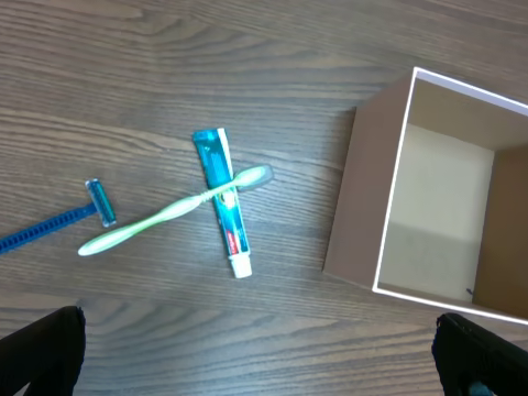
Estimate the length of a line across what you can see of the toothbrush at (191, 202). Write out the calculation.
Physical size ≈ 19.0 cm
Endpoints: (78, 250), (271, 169)
Apparent size = √((271 - 78)² + (250 - 169)²) = 209 px
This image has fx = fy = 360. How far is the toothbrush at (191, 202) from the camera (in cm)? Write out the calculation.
Depth = focal length × physical size / apparent size = 360 × 19.0 / 209 = 32.7 cm
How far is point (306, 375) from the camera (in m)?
0.36
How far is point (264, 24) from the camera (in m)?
0.38
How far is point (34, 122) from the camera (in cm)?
32.5
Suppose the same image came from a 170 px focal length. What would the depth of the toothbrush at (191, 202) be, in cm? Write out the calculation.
Depth = focal length × physical size / apparent size = 170 × 19.0 / 209 = 15.5 cm
